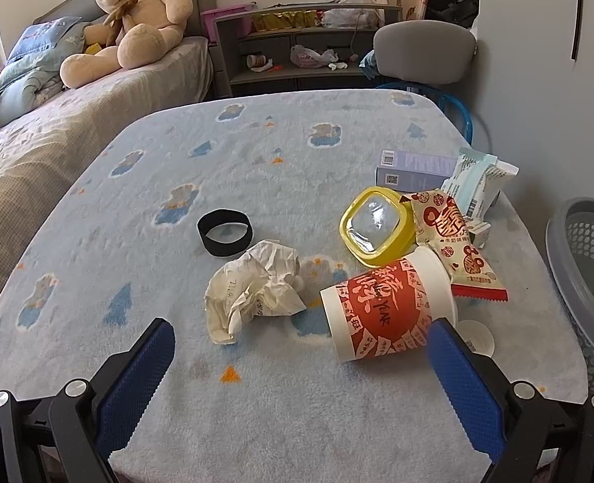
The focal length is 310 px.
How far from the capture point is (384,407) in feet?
0.623

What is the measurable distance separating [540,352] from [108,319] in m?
0.397

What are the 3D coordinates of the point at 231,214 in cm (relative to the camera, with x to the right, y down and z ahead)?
(-7.0, -2.9, 33.1)

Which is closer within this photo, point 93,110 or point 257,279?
point 257,279

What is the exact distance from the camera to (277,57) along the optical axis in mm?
1427

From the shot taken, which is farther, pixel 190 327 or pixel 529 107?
pixel 529 107

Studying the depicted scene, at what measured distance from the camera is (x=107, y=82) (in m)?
0.898

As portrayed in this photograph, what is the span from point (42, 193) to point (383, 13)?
1.613 metres

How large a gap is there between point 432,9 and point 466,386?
181.2 cm

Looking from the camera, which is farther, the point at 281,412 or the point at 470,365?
the point at 281,412

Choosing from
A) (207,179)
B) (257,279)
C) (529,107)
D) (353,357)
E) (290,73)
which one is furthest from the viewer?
(290,73)

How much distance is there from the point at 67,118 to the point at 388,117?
2.611 feet

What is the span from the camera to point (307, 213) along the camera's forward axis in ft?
1.125

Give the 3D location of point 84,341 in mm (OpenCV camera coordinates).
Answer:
(-209, 98, 244)

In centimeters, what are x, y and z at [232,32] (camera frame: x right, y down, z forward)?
(-31.7, -102.6, 126.3)

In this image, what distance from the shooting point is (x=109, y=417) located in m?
0.061

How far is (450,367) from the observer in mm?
89

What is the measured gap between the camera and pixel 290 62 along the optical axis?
1408mm

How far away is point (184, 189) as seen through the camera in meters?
0.404

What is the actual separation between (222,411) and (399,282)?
0.503 ft

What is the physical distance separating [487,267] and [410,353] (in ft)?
0.284

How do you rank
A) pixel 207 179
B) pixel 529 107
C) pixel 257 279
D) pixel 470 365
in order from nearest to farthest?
pixel 470 365
pixel 257 279
pixel 207 179
pixel 529 107

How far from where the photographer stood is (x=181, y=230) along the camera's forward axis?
0.343 meters
